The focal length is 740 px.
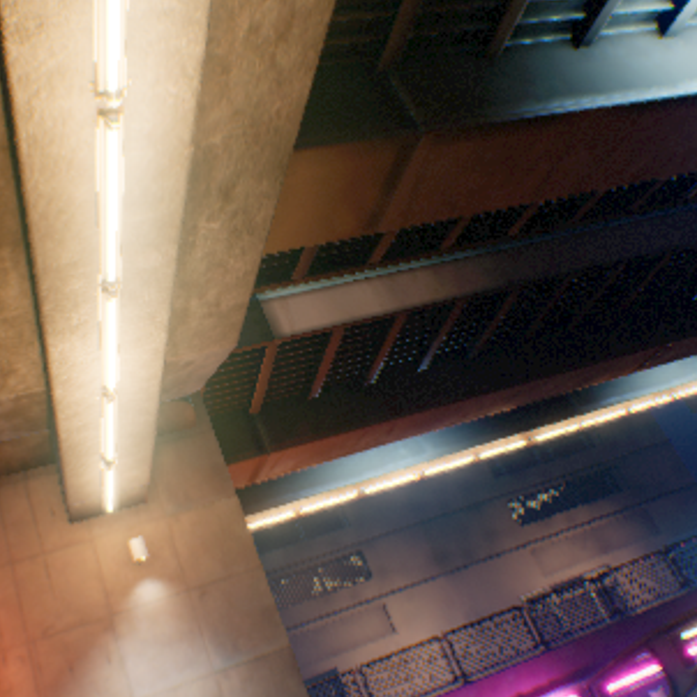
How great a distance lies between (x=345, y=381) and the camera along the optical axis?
21.2m

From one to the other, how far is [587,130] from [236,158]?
21.3 ft

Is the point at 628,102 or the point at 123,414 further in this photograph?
the point at 628,102

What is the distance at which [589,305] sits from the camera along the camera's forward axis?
2342 centimetres

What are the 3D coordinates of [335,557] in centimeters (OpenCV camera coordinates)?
(-94, 1154, 4085)

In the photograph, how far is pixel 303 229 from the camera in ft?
36.1

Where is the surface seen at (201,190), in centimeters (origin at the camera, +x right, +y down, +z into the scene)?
(-164, -172, 796)

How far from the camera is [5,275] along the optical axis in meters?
7.74

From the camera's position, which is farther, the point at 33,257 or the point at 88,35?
the point at 33,257

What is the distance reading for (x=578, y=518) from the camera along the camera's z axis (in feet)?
152

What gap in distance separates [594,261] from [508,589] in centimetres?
2666

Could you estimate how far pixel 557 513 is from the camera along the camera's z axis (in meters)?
46.1

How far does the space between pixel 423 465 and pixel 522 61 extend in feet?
58.0

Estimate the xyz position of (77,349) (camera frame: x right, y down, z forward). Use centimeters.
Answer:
(-327, 2, 846)

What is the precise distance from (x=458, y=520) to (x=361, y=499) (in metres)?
5.79

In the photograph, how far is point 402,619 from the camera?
40.0 metres

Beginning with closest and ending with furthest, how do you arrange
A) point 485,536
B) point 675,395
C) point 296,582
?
point 675,395, point 296,582, point 485,536

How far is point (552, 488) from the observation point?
47.8m

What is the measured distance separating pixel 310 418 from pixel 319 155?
37.6 feet

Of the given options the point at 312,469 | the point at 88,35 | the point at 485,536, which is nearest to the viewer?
the point at 88,35

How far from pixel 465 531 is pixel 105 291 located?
127ft

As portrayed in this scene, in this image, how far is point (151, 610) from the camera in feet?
43.4

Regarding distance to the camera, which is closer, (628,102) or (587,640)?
(628,102)
